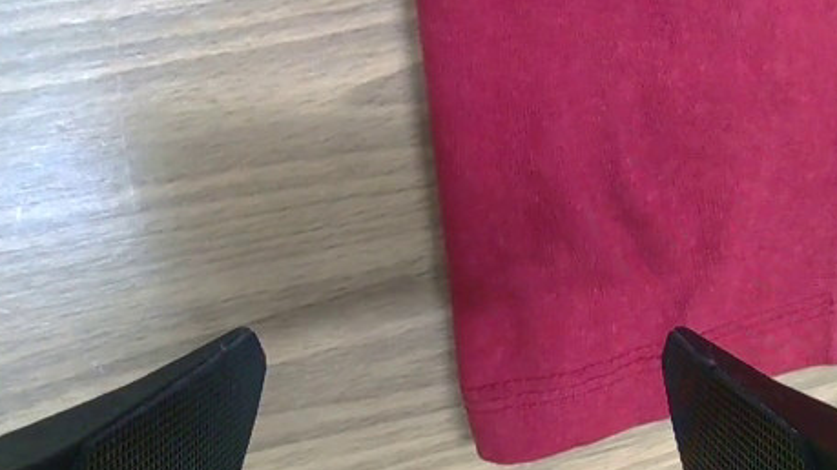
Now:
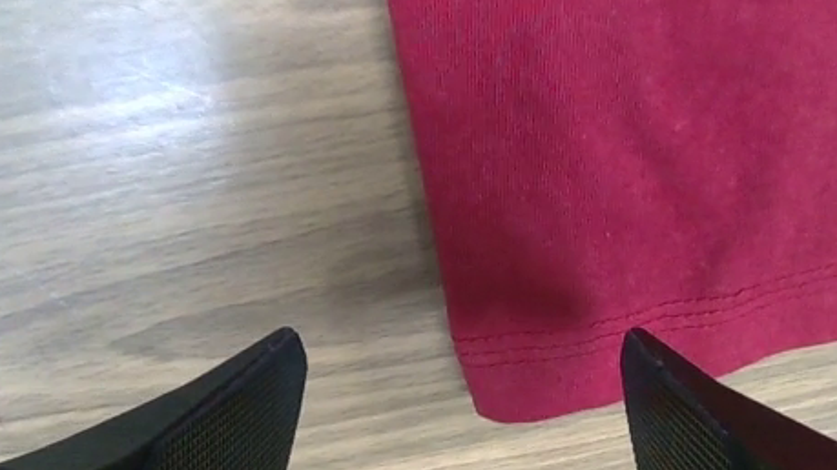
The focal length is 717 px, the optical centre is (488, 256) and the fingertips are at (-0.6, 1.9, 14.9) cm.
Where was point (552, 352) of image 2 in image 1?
[549, 395]
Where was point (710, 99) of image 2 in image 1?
[674, 175]
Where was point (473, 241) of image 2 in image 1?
[485, 297]
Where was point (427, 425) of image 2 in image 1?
out of view
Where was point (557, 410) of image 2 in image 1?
[553, 449]
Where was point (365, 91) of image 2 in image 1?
[399, 172]
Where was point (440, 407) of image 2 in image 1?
[443, 457]
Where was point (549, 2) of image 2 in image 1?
[556, 100]
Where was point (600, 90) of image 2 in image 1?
[592, 169]
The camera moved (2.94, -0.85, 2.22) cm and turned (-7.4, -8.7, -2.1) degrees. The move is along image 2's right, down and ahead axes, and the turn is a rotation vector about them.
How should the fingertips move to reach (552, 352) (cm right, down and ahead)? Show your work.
Same point in image 1: (549, 395)
Lens distortion: small
Corrected for the turn = (549, 395) rotated by (7.4, 8.7, 2.1) degrees = (656, 307)
Disparity in x = 656 - 552 = 104 px
Pixels from centre = 656 - 488 = 168 px
Depth = (focal length * move right - pixels from centre * move ahead) / disparity = (717 * 2.94 - 168 * 2.22) / 104 = (2107.98 - 372.96) / 104 = 1735.02 / 104 = 16.7 cm
Right of the camera = (x - centre x) * depth / focal length = (552 - 488) * 16.7 / 717 = 1.5 cm
Down from the camera = (y - centre y) * depth / focal length = (352 - 256) * 16.7 / 717 = 2.2 cm
From the fingertips = (right, down, depth) - fingertips = (1.5, 2.2, 16.7) - (-0.6, 1.9, 14.9) = (2.1, 0.3, 1.8) cm
Between the fingers? maybe
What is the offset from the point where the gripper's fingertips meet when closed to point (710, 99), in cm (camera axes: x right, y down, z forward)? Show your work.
Same point in image 1: (674, 175)
Lens distortion: small
Corrected for the turn = (674, 175) rotated by (7.4, 8.7, 2.1) degrees = (807, 82)
Disparity in x = 807 - 710 = 97 px
Pixels from centre = 807 - 488 = 319 px
Depth = (focal length * move right - pixels from centre * move ahead) / disparity = (717 * 2.94 - 319 * 2.22) / 97 = (2107.98 - 708.18) / 97 = 1399.8 / 97 = 14.4 cm
Right of the camera = (x - centre x) * depth / focal length = (710 - 488) * 14.4 / 717 = 4.5 cm
Down from the camera = (y - centre y) * depth / focal length = (99 - 256) * 14.4 / 717 = -3.2 cm
From the fingertips = (right, down, depth) - fingertips = (4.5, -3.2, 14.4) - (-0.6, 1.9, 14.9) = (5.1, -5.1, -0.5) cm
Between the fingers? no
